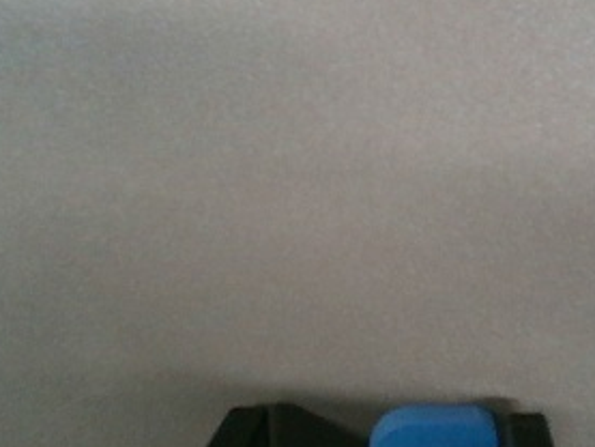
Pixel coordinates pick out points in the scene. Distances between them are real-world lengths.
Measure how far the spot at pixel (381, 316) and the spot at pixel (413, 271) are from each other.
Answer: 1 centimetre.
How far does the spot at pixel (39, 314) sit from the spot at pixel (76, 33)?
Options: 3 centimetres | 8 centimetres | 5 centimetres
Answer: 5 centimetres
Need depth of the spot at pixel (224, 394) from the camera.
Options: 17 centimetres | 48 centimetres | 24 centimetres | 34 centimetres
Answer: 17 centimetres
Looking at this photo, what's the depth of the spot at pixel (413, 271)?
Options: 25 centimetres | 16 centimetres
Answer: 16 centimetres
What's the camera's distance to the spot at pixel (39, 314)?
Options: 84 centimetres | 29 centimetres | 17 centimetres | 49 centimetres
Answer: 17 centimetres
Taking depth into account, what's the distance between the spot at pixel (224, 394) and the spot at pixel (97, 29)?
Options: 5 centimetres | 7 centimetres | 11 centimetres
Answer: 7 centimetres
